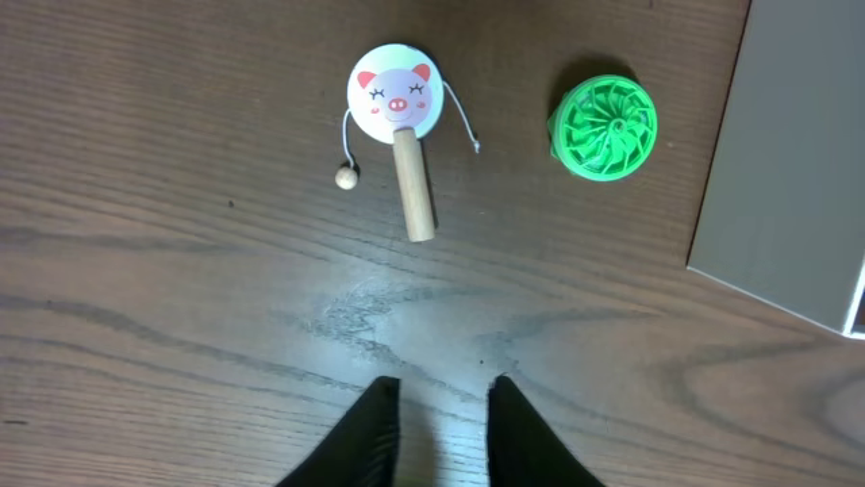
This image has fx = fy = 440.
distance, fingertips to the pig-faced rattle drum seen at (398, 85): 17.4cm
tip-to-wooden handle seen at (407, 144) offset: 1.4cm left, then 1.8cm up, then 15.7cm forward
